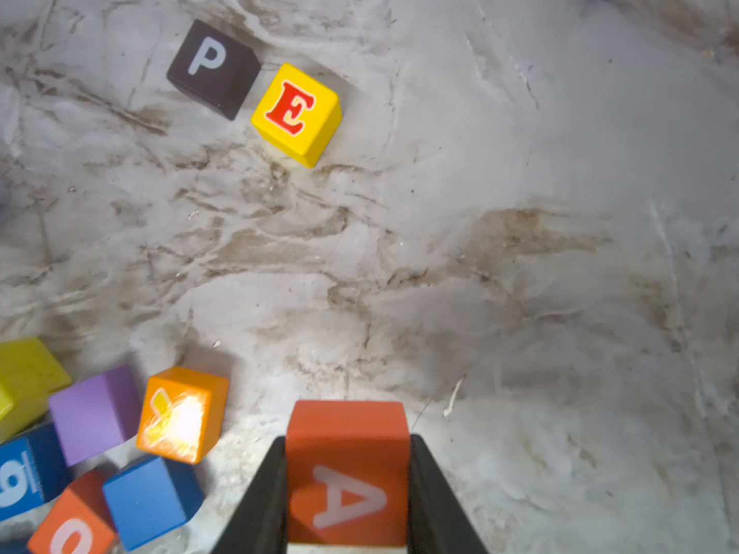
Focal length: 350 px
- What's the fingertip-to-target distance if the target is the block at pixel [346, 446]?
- 0.018 m
